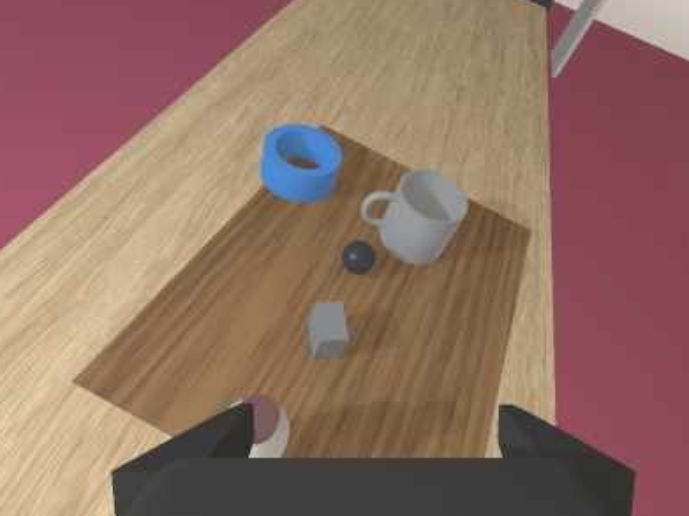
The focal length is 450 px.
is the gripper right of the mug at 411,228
Nope.
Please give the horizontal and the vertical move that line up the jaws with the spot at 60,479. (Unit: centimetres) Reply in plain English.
Shift it 24 centimeters to the left and 15 centimeters down.
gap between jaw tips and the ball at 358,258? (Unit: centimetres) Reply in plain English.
Estimated at 37 centimeters.
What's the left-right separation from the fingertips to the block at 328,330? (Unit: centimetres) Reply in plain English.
Roughly 5 centimeters to the left.
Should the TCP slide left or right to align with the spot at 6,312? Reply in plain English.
Confirmed: left.
